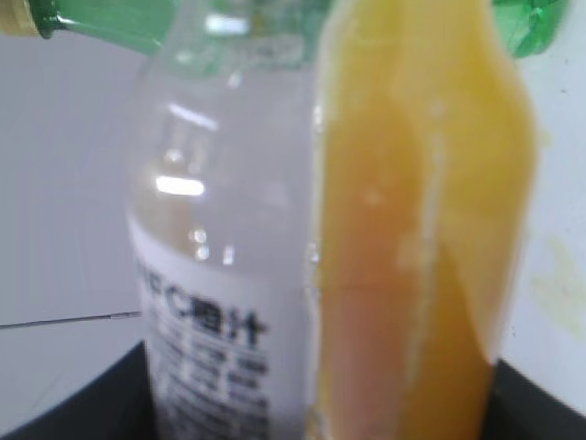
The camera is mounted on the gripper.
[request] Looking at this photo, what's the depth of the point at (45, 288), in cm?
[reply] 38.6 cm
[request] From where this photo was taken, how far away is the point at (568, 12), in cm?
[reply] 21.9 cm
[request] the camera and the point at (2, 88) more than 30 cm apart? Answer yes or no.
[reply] Yes
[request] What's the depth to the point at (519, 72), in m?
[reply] 0.257 m
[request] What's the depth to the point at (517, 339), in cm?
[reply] 27.6 cm
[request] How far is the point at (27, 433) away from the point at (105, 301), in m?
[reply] 0.343 m
